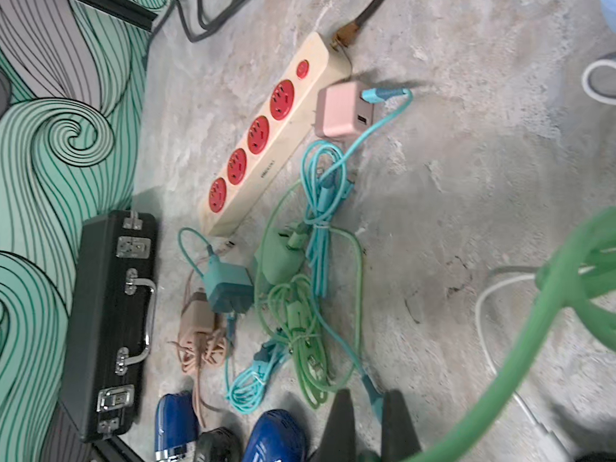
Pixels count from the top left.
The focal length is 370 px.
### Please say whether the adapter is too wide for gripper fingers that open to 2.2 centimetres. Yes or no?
yes

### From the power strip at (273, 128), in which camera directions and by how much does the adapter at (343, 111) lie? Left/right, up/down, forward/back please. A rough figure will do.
7 centimetres right, 0 centimetres up, 6 centimetres back

